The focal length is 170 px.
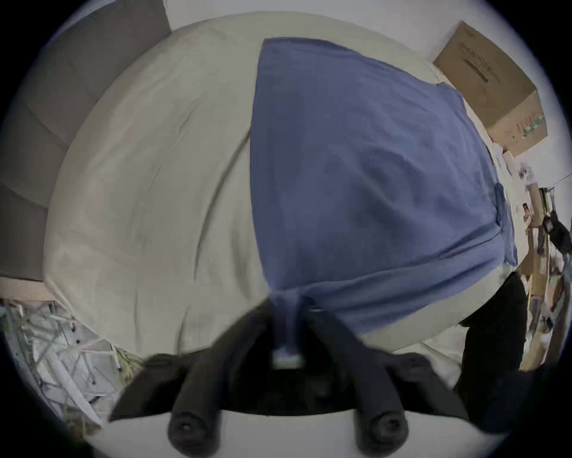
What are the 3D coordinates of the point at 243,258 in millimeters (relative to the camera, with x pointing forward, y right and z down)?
(121, -32, 21)

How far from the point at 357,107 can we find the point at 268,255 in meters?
0.170

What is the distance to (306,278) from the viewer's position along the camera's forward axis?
0.120 metres

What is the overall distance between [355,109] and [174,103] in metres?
0.215

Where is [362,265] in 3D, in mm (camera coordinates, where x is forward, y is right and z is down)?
(120, 58, 27)

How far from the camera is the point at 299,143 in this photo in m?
0.131

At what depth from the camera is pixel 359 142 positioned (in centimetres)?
13.3

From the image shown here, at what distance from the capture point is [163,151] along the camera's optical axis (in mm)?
127

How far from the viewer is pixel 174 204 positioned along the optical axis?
0.122 meters

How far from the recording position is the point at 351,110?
0.447 ft

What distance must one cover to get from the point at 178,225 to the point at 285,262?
9.1 centimetres

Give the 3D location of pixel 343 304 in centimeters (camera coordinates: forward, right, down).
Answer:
(11.9, 4.4, 5.8)

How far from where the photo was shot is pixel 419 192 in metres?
0.128

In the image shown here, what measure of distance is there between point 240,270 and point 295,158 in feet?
0.318

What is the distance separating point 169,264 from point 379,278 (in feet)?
0.562

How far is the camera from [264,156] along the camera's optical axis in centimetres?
13.0

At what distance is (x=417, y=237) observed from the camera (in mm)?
123

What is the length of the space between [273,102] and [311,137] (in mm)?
58
